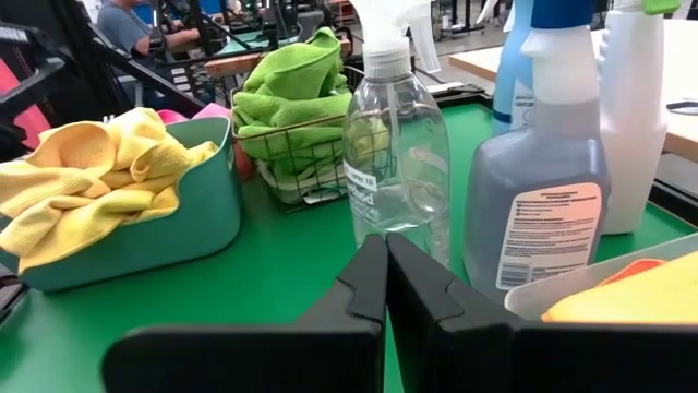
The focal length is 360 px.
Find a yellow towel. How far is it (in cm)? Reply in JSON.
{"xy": [93, 183], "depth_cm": 35.9}
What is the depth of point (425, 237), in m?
0.285
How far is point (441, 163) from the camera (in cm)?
26.6
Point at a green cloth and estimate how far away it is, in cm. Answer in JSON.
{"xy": [295, 93], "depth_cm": 42.3}
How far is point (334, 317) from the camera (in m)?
0.060
